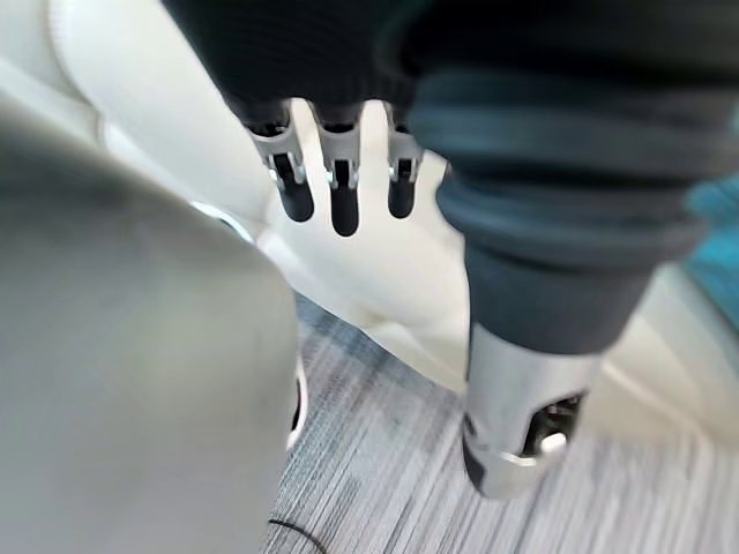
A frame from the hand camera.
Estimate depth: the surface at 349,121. about 11.8 cm
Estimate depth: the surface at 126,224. about 12.4 cm
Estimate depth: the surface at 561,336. about 6.7 cm
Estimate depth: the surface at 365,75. about 6.3 cm
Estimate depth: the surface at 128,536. about 11.2 cm
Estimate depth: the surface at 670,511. about 96.0 cm
